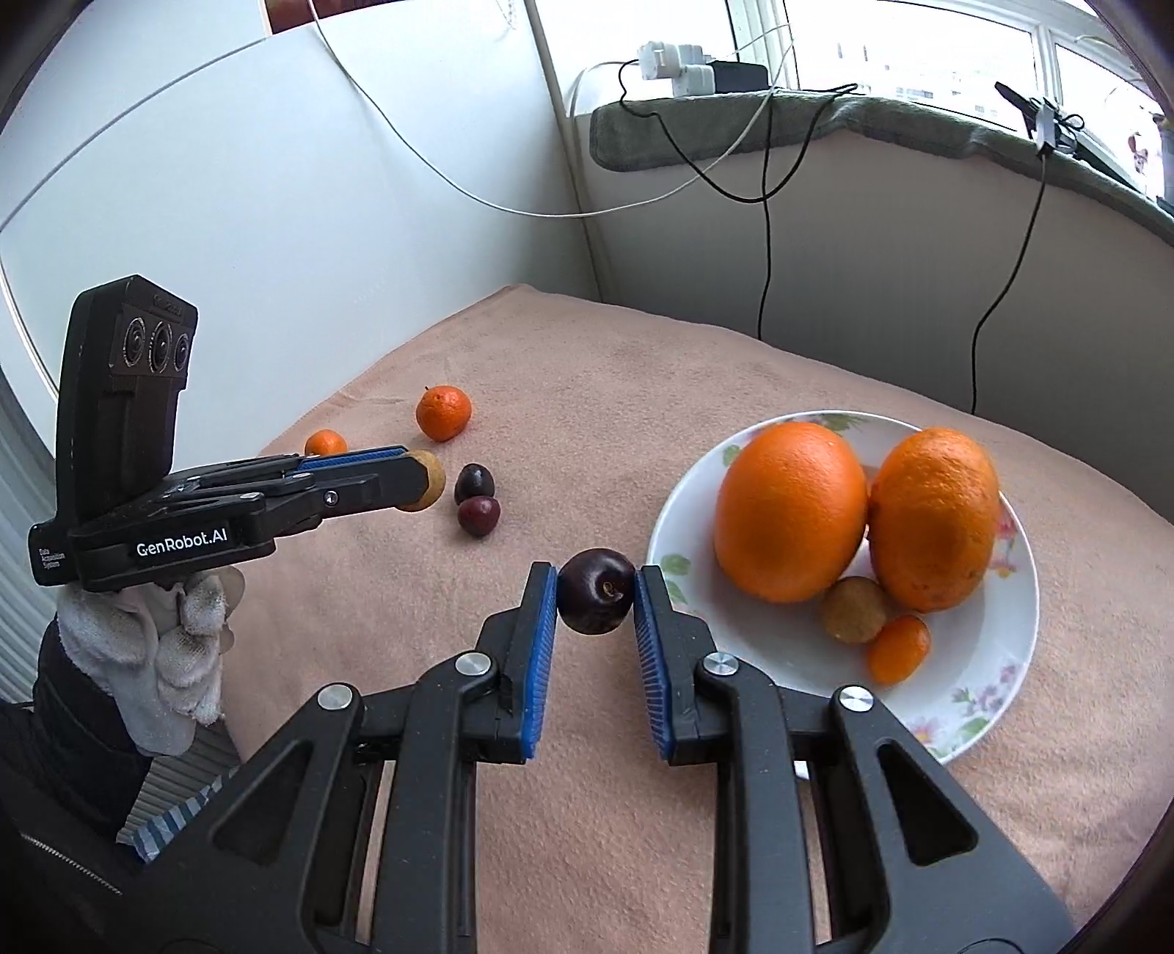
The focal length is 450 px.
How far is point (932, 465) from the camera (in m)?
0.127
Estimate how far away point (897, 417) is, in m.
0.241
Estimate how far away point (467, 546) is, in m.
0.246
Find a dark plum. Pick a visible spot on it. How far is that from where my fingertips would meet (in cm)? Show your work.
Where the fingertips would meet: at (592, 589), depth ≈ 12.9 cm
Dark plum: at (596, 581), depth ≈ 12.1 cm
Forward = object depth - fingertip depth = 12.1 - 12.9 = -0.8 cm
Right of the fingertips ≈ 0.1 cm
Down from the fingertips ≈ -0.5 cm
Distance = sqrt(forward^2 + right^2 + down^2) = sqrt((-0.8)^2 + 0.1^2 + (-0.5)^2) = 0.9 cm
